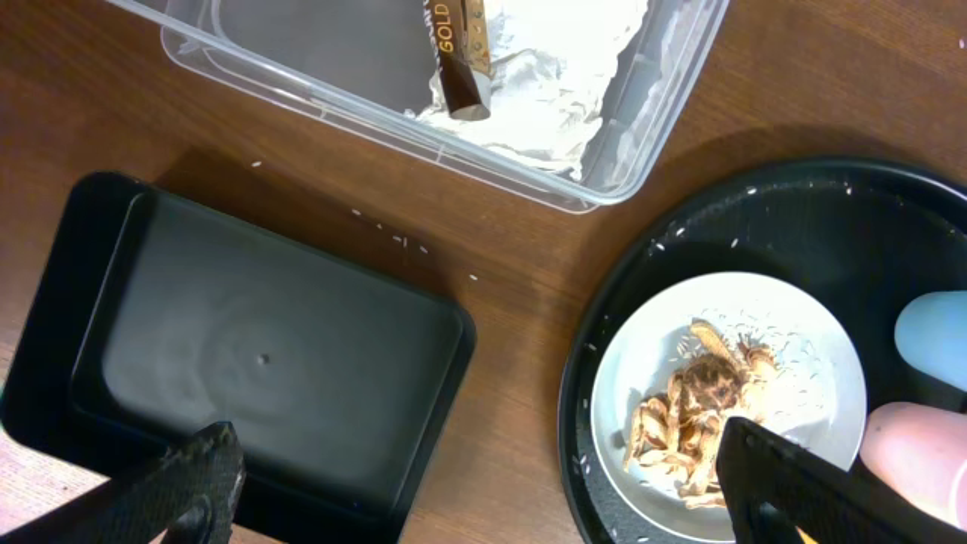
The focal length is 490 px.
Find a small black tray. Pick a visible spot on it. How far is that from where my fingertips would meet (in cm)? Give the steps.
Where the fingertips would meet: pixel (480, 446), depth ≈ 9.5 cm
Small black tray: pixel (203, 324), depth ≈ 34.8 cm
Ahead = object depth - fingertip depth = 34.8 - 9.5 = 25.3 cm
Right of the fingertips ≈ -20.1 cm
Down from the fingertips ≈ 0.3 cm
Total distance = √(ahead² + right² + down²) = √(25.3² + (-20.1)² + 0.3²) = 32.3 cm
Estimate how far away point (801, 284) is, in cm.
34.8
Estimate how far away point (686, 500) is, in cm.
34.9
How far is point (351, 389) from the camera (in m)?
0.351
